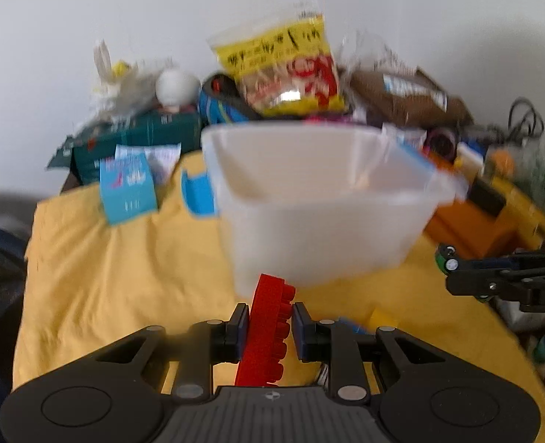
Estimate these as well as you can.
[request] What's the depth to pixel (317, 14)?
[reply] 50.1 cm
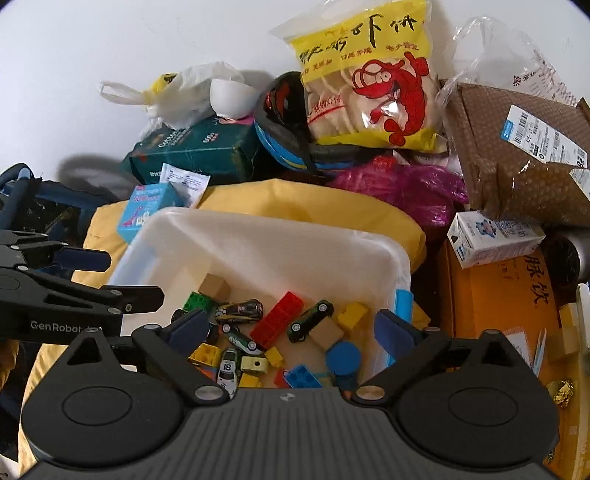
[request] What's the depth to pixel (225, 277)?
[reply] 34.4 cm
